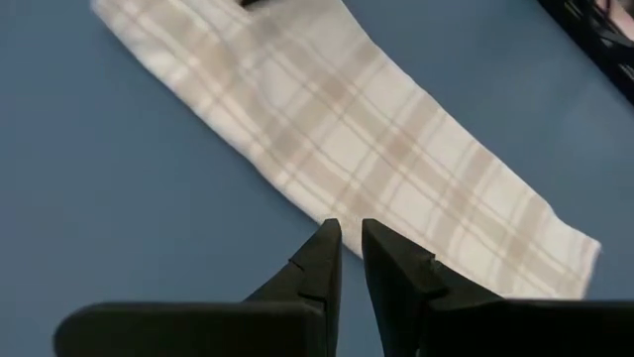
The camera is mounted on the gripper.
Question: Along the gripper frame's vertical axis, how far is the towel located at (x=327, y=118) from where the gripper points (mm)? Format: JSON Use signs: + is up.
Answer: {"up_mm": 10}

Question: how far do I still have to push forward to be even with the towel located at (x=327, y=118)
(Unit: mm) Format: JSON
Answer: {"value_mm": 197}

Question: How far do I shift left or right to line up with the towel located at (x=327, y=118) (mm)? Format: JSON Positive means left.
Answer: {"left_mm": 4}

